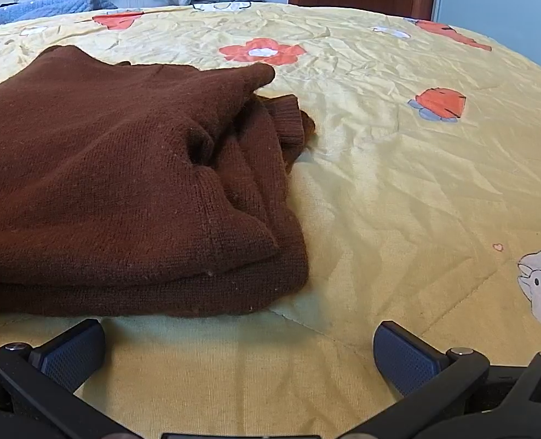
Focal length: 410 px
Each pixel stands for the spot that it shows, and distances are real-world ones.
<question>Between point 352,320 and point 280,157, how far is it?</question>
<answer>Around 3.6in, point to point.</answer>
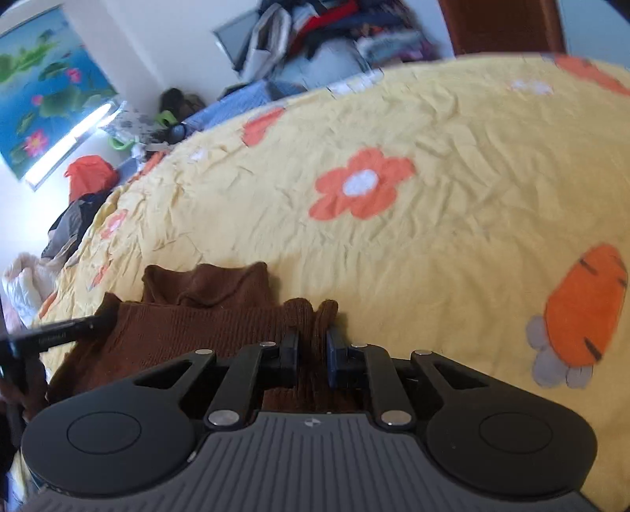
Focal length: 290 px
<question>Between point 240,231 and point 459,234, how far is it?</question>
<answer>Around 8.0in, point to point.</answer>
